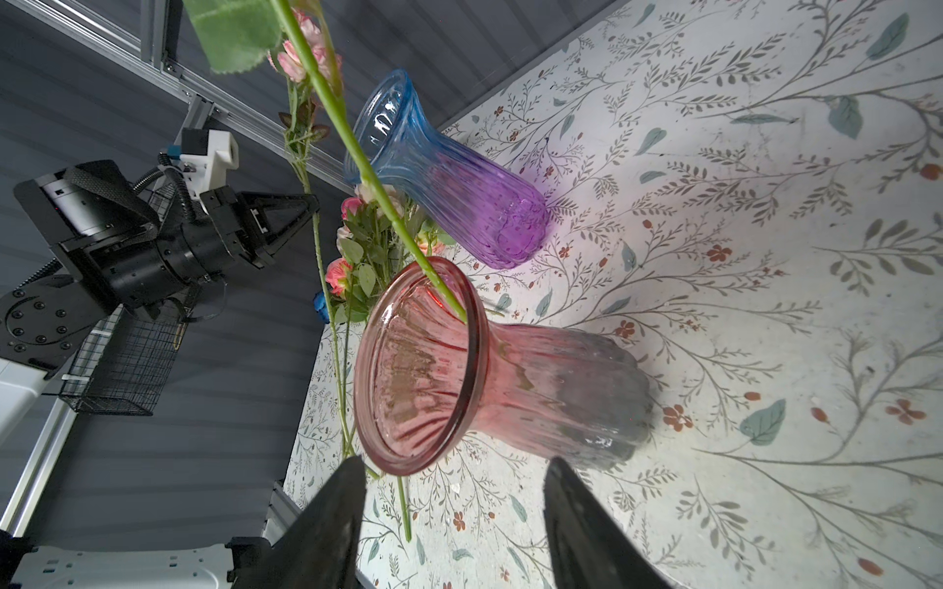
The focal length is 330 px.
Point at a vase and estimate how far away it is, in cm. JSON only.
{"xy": [489, 209], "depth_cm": 33.7}
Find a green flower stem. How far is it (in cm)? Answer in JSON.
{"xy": [302, 52], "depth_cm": 10.4}
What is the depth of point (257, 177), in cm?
79.6
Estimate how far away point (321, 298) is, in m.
0.765
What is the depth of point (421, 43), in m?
0.555
